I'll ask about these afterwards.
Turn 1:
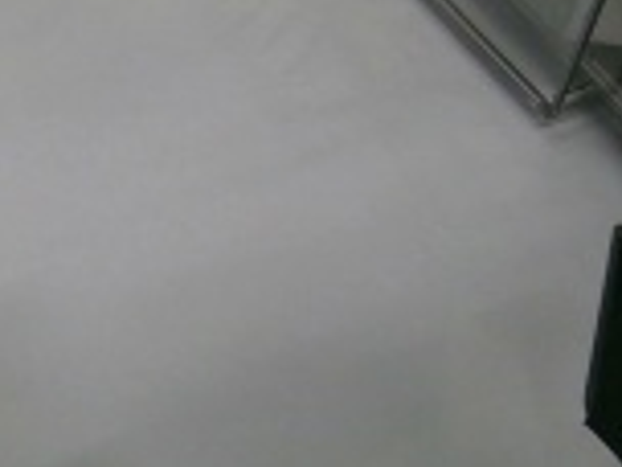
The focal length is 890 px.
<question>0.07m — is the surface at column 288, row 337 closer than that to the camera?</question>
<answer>No</answer>
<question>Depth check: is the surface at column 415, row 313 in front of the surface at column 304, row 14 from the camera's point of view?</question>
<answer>Yes</answer>
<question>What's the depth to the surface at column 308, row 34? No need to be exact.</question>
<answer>0.17m</answer>
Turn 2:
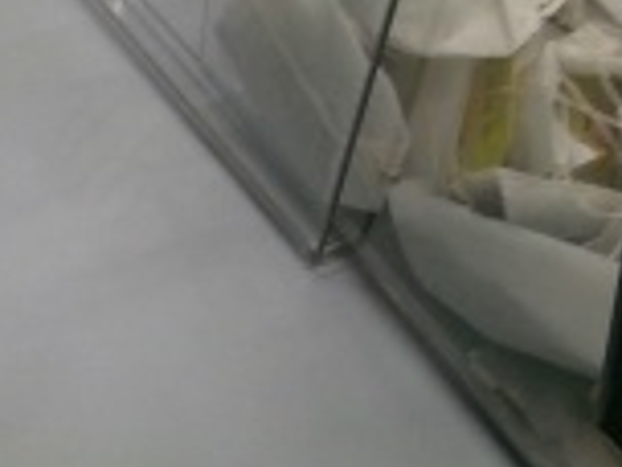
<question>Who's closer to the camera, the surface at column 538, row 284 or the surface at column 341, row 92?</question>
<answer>The surface at column 538, row 284</answer>
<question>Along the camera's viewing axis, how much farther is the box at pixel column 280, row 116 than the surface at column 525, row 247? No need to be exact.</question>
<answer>0.04m</answer>
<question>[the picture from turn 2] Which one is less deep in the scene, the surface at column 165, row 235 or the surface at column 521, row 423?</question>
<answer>The surface at column 521, row 423</answer>
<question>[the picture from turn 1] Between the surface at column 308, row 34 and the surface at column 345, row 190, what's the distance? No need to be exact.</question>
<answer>0.04m</answer>
